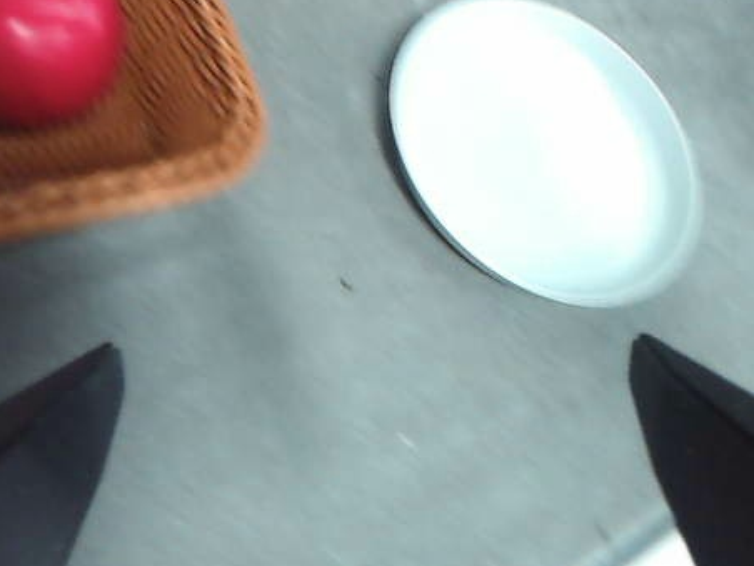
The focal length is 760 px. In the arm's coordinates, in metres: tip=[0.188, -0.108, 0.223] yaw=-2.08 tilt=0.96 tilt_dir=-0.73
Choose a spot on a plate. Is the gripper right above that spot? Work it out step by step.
Plate: at (542, 149)
Going straight down, the gripper lands at: (218, 538)
Offset right in the picture ≈ 0.159 m
Offset up in the picture ≈ 0.204 m
Picture right, in the arm's axes = (cos(yaw), sin(yaw)) = (cos(-2.08), sin(-2.08)) = (-0.487, -0.873)
Picture up, in the arm's axes = (-sin(yaw), cos(yaw)) = (0.873, -0.487)
Move = offset right × picture right + offset up × picture up = 0.159 × (-0.487, -0.873) + 0.204 × (0.873, -0.487) = (0.101, -0.238) m
Goal = tip + move = (0.188, -0.108) + (0.101, -0.238) = (0.289, -0.346) m
Distance to move = √(0.101² + (-0.238)²) = 0.259 m
Lined up (within 0.02 m)? 0.259 ≥ 0.02, so no
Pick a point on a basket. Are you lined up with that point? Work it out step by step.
Basket: at (192, 134)
Going straight down, the gripper lands at: (218, 538)
Offset right in the picture ≈ -0.034 m
Offset up in the picture ≈ 0.147 m
Picture right, in the arm's axes = (cos(yaw), sin(yaw)) = (cos(-2.08), sin(-2.08)) = (-0.487, -0.873)
Picture up, in the arm's axes = (-sin(yaw), cos(yaw)) = (0.873, -0.487)
Move = offset right × picture right + offset up × picture up = -0.034 × (-0.487, -0.873) + 0.147 × (0.873, -0.487) = (0.145, -0.042) m
Goal = tip + move = (0.188, -0.108) + (0.145, -0.042) = (0.333, -0.150) m
Distance to move = √(0.145² + (-0.042)²) = 0.151 m
Lined up (within 0.02 m)? 0.151 ≥ 0.02, so no
